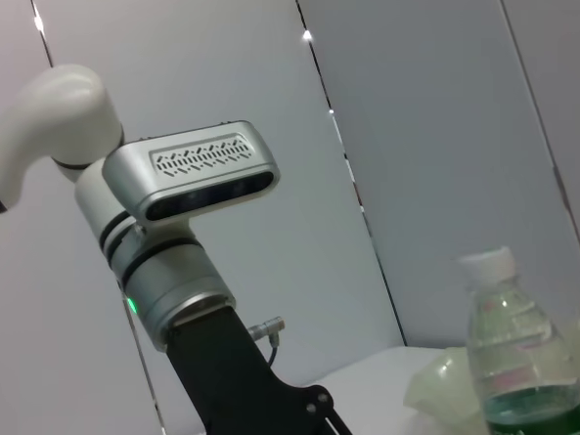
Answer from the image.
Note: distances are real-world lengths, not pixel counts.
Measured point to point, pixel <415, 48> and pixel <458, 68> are 8.3 centimetres apart.
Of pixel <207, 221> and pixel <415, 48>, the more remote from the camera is pixel <207, 221>.
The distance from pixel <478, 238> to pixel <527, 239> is 8.0 centimetres.
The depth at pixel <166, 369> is 85.2 centimetres.
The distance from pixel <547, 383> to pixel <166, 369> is 61.5 centimetres.
